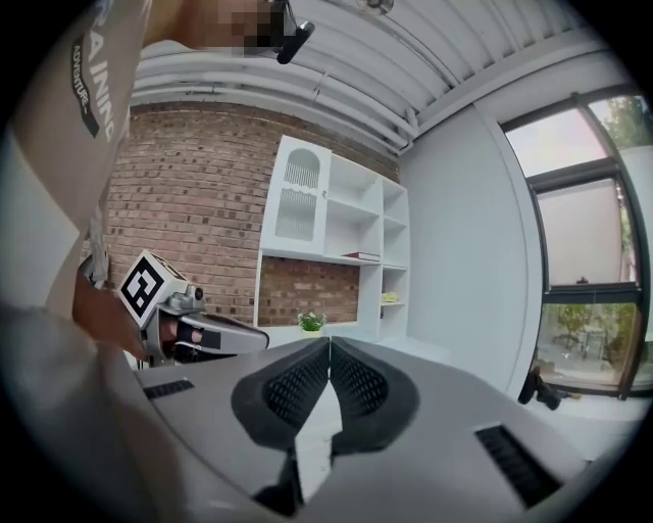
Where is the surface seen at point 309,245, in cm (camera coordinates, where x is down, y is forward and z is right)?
(-7.6, 72.7, -9.7)

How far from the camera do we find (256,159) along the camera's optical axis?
0.931 metres

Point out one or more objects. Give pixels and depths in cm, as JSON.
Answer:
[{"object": "arched wall-unit door", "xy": [295, 200], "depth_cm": 71.9}]

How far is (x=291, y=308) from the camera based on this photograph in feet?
3.213

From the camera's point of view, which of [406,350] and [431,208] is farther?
[431,208]

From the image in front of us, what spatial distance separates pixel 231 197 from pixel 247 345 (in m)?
1.023

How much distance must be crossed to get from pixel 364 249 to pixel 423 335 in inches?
35.57

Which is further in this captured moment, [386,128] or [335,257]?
[386,128]

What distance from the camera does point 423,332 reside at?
1130 mm

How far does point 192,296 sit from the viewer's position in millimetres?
165

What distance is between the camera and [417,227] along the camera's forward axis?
4.355 feet

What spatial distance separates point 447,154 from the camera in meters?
1.039

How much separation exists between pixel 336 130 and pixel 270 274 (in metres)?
1.483

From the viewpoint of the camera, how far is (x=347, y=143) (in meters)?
1.300

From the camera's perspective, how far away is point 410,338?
0.984m

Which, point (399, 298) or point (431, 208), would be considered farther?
point (431, 208)

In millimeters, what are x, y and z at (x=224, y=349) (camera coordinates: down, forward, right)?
(98, 138, -117)

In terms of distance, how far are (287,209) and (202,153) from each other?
2.799ft
